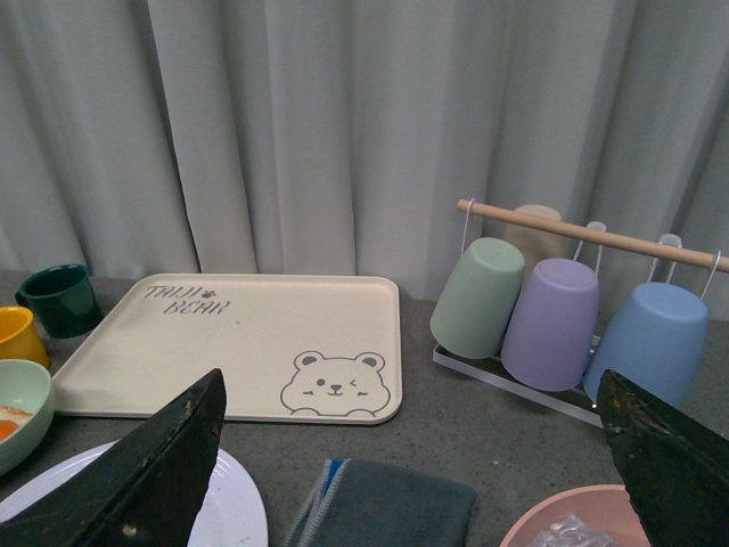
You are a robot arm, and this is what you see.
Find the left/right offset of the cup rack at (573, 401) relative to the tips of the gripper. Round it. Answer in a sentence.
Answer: Compared with the fingertips, the cup rack at (573, 401) sits off to the side by 20 cm to the right.
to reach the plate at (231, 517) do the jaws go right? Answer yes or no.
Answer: No
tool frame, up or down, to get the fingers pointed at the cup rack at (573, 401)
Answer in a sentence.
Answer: For pointing at the cup rack at (573, 401), the required vertical shift in the end effector's frame is down.
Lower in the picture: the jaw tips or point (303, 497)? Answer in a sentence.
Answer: In the picture, point (303, 497) appears lower than the jaw tips.
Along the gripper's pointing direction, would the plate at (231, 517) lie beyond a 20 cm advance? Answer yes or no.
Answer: No
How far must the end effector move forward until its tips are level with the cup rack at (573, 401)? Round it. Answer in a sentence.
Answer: The along-axis distance from the fingertips to the cup rack at (573, 401) works out to 26 cm.
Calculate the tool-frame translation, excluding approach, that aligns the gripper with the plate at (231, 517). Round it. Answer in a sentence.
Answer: In the gripper's own frame, pointing the fingers straight at the plate at (231, 517) calls for a shift of 11 cm to the left and 26 cm down.
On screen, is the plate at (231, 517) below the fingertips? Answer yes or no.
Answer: Yes.
